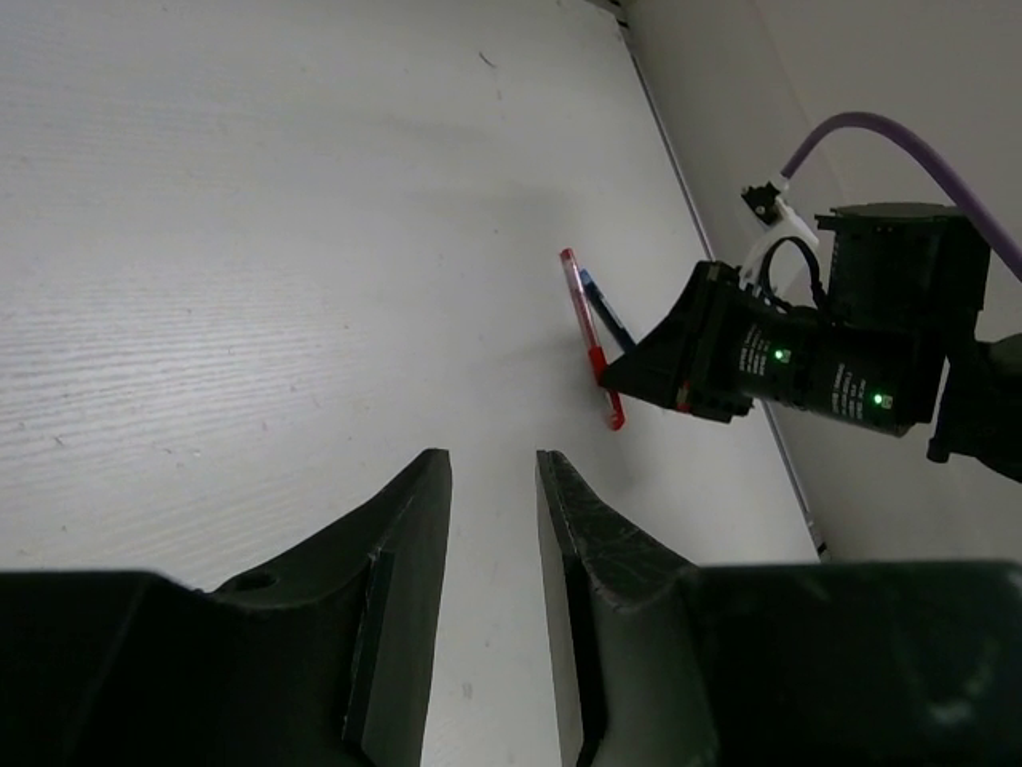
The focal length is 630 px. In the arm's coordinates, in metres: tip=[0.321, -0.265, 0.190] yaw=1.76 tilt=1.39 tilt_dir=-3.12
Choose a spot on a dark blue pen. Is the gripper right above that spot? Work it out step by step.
Dark blue pen: pixel (594, 294)
Spot straight below the gripper: (232, 562)
Offset right in the image ~ 0.245 m
Offset up in the image ~ 0.240 m
Image right, in the arm's axes = (cos(yaw), sin(yaw)) = (cos(1.76), sin(1.76)) = (-0.188, 0.982)
Image up, in the arm's axes = (-sin(yaw), cos(yaw)) = (-0.982, -0.188)
Move = offset right * image right + offset up * image up = 0.245 * (-0.188, 0.982) + 0.240 * (-0.982, -0.188) = (-0.282, 0.195) m
New position = tip + move = (0.321, -0.265) + (-0.282, 0.195) = (0.039, -0.070) m
Distance to move = sqrt((-0.282)**2 + 0.195**2) = 0.343 m
Lined up (within 0.02 m)? 0.343 >= 0.02, so no
